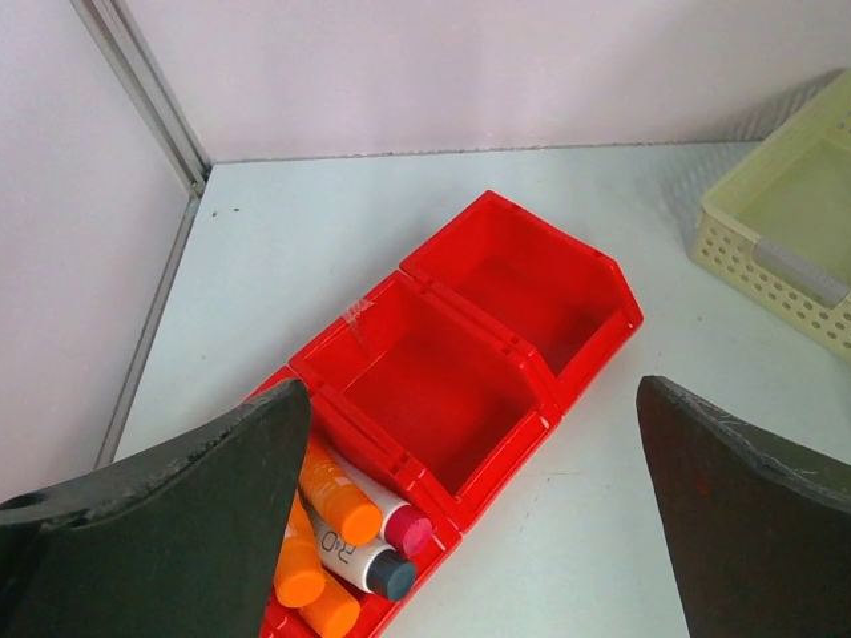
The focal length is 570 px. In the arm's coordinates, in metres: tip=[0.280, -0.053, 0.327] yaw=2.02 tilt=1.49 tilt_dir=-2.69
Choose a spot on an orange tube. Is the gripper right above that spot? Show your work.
Orange tube: at (342, 504)
Going straight down, the gripper lands at: (495, 603)
Offset right in the picture ≈ -0.095 m
Offset up in the picture ≈ 0.044 m
Picture right, in the arm's axes = (cos(yaw), sin(yaw)) = (cos(2.02), sin(2.02)) = (-0.434, 0.901)
Picture up, in the arm's axes = (-sin(yaw), cos(yaw)) = (-0.901, -0.434)
Move = offset right · picture right + offset up · picture up = -0.095 · (-0.434, 0.901) + 0.044 · (-0.901, -0.434) = (0.002, -0.105) m
Goal = tip + move = (0.280, -0.053) + (0.002, -0.105) = (0.282, -0.158) m
Distance to move = √(0.002² + (-0.105)²) = 0.105 m
Lined up (within 0.02 m)? 0.105 ≥ 0.02, so no
